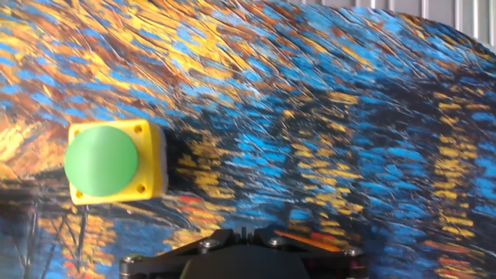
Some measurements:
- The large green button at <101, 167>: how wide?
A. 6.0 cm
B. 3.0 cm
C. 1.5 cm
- A.
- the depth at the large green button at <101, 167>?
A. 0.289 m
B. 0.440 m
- A.
